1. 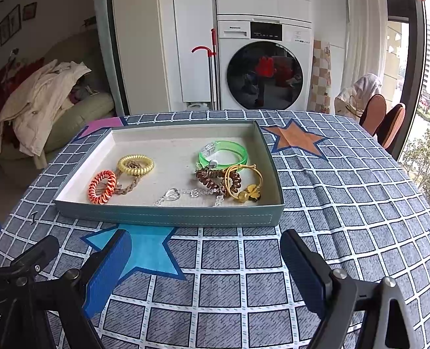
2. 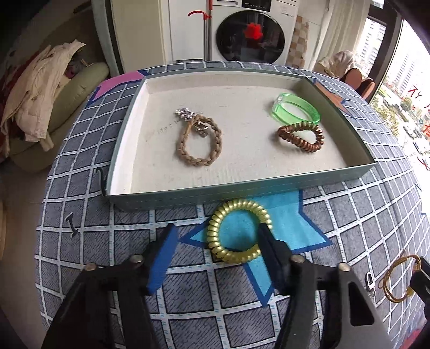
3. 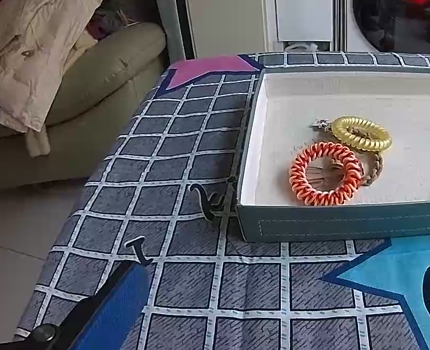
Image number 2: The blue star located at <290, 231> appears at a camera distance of 145 millimetres.
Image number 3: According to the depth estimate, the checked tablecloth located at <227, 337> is 169 millimetres from the camera.
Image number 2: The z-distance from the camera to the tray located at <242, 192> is 143 millimetres.
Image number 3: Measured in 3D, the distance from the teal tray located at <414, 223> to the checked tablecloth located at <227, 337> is 134 millimetres.
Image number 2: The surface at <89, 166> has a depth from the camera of 176 millimetres.
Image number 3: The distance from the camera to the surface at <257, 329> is 168 millimetres.
